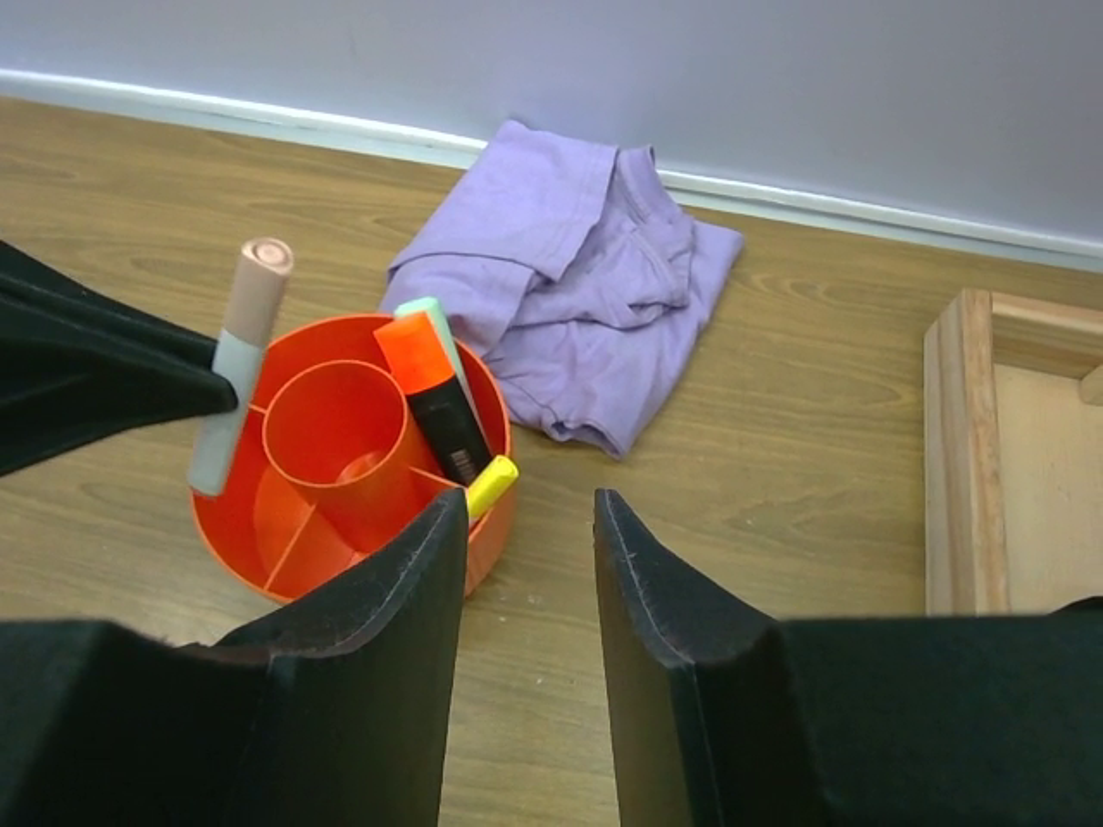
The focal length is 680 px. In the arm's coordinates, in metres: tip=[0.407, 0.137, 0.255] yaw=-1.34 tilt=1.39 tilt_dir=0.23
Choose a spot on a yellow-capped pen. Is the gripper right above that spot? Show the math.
Yellow-capped pen: pixel (492, 483)
Going straight down, the gripper lands at: (546, 680)
Error right in the picture ~ -0.021 m
Error up in the picture ~ 0.061 m
Picture right, in the arm's axes = (cos(yaw), sin(yaw)) = (cos(-1.34), sin(-1.34)) = (0.229, -0.973)
Picture up, in the arm's axes = (-sin(yaw), cos(yaw)) = (0.973, 0.229)
Move = error right * picture right + error up * picture up = -0.021 * (0.229, -0.973) + 0.061 * (0.973, 0.229) = (0.055, 0.034) m
New position = tip + move = (0.407, 0.137) + (0.055, 0.034) = (0.462, 0.171) m
Distance to move = sqrt(0.055**2 + 0.034**2) = 0.065 m
Lined up (within 0.02 m)? 0.065 >= 0.02, so no
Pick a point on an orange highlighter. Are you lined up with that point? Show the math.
Orange highlighter: pixel (419, 362)
Going straight down, the gripper lands at: (546, 680)
Error right in the picture ~ -0.056 m
Error up in the picture ~ 0.120 m
Picture right, in the arm's axes = (cos(yaw), sin(yaw)) = (cos(-1.34), sin(-1.34)) = (0.229, -0.973)
Picture up, in the arm's axes = (-sin(yaw), cos(yaw)) = (0.973, 0.229)
Move = error right * picture right + error up * picture up = -0.056 * (0.229, -0.973) + 0.120 * (0.973, 0.229) = (0.104, 0.082) m
New position = tip + move = (0.407, 0.137) + (0.104, 0.082) = (0.511, 0.219) m
Distance to move = sqrt(0.104**2 + 0.082**2) = 0.132 m
Lined up (within 0.02 m)? 0.132 >= 0.02, so no
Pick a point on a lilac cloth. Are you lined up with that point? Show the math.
Lilac cloth: pixel (560, 259)
Going straight down, the gripper lands at: (546, 680)
Error right in the picture ~ 0.011 m
Error up in the picture ~ 0.241 m
Picture right, in the arm's axes = (cos(yaw), sin(yaw)) = (cos(-1.34), sin(-1.34)) = (0.229, -0.973)
Picture up, in the arm's axes = (-sin(yaw), cos(yaw)) = (0.973, 0.229)
Move = error right * picture right + error up * picture up = 0.011 * (0.229, -0.973) + 0.241 * (0.973, 0.229) = (0.237, 0.044) m
New position = tip + move = (0.407, 0.137) + (0.237, 0.044) = (0.644, 0.181) m
Distance to move = sqrt(0.237**2 + 0.044**2) = 0.241 m
Lined up (within 0.02 m)? 0.241 >= 0.02, so no
